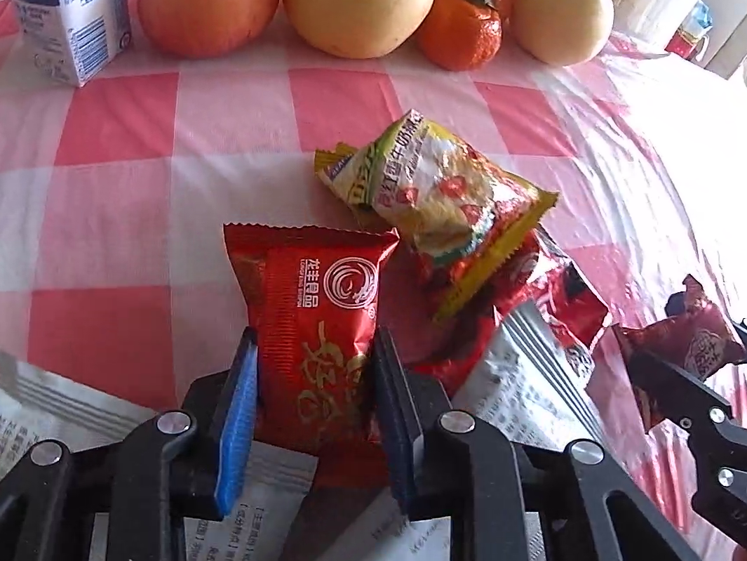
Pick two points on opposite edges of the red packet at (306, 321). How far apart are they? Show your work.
True size: about 6.4 cm
Endpoints: (300, 451), (311, 226)
Size in the image = sqrt((311 - 300)^2 + (451 - 226)^2) = 225 px
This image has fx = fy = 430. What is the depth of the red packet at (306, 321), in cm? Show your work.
Depth = focal length * true size / size in the image = 430 * 6.4 / 225 = 12.2 cm
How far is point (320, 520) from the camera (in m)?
0.114
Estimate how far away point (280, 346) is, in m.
0.111
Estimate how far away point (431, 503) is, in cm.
6.5
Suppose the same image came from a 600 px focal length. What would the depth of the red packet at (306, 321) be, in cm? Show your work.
Depth = focal length * true size / size in the image = 600 * 6.4 / 225 = 17.1 cm
